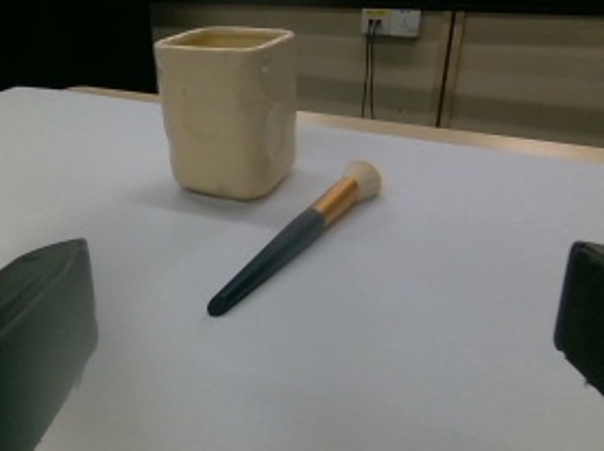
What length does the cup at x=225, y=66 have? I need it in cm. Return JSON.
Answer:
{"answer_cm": 13.5}
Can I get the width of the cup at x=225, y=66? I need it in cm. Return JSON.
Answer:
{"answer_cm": 9.6}
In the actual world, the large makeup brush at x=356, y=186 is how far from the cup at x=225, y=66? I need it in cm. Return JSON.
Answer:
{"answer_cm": 11.9}
